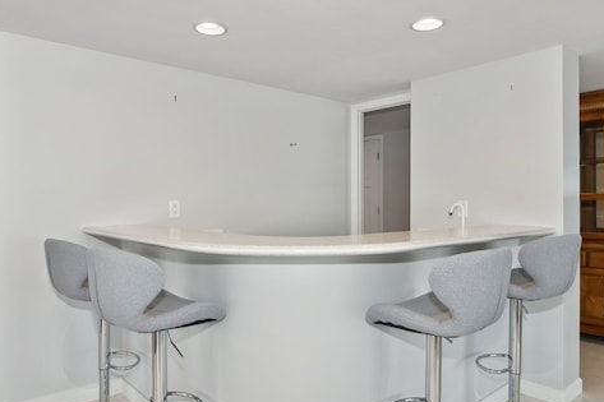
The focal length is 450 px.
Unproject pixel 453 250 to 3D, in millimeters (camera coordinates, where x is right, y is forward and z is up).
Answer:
(853, 2523, -280)

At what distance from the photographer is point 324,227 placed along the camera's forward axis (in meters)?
4.22

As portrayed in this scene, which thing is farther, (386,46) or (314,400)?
(386,46)

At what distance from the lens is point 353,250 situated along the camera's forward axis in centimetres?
169

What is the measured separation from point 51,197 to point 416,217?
2.56 metres

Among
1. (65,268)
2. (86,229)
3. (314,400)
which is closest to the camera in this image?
(314,400)

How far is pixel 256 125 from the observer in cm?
365

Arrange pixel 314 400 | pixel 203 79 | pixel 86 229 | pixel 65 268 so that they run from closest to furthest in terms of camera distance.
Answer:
1. pixel 314 400
2. pixel 65 268
3. pixel 86 229
4. pixel 203 79

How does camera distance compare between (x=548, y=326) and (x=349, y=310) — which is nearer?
(x=349, y=310)

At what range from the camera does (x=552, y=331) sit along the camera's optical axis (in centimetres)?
284

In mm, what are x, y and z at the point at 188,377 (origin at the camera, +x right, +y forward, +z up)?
(-568, 2240, -881)

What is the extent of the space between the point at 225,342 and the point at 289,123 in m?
2.30

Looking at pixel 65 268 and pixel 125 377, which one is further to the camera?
pixel 125 377

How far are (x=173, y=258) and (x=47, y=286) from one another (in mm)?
904

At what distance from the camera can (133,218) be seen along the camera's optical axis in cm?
294

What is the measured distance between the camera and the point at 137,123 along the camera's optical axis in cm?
297

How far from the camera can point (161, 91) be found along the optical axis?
3.09m

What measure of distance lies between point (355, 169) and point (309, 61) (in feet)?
5.20

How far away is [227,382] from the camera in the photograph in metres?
2.03

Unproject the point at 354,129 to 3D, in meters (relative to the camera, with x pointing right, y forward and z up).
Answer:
(0.51, 4.39, 0.70)

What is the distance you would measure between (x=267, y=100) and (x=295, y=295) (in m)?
2.22

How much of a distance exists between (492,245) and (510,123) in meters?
0.84

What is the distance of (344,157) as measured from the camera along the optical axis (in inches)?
173
